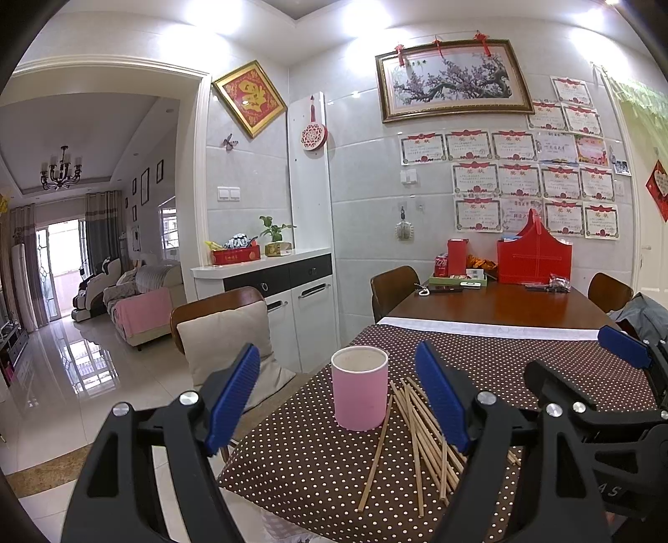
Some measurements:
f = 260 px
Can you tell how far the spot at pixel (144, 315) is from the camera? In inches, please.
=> approximately 85.1 in
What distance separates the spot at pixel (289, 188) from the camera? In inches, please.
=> approximately 72.9 in
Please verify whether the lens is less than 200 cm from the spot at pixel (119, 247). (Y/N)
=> N
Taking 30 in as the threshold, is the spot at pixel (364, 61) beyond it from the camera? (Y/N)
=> Y
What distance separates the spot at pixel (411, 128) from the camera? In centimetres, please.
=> approximately 134.3 cm
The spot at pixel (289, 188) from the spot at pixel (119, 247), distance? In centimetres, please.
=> approximately 439.0 cm
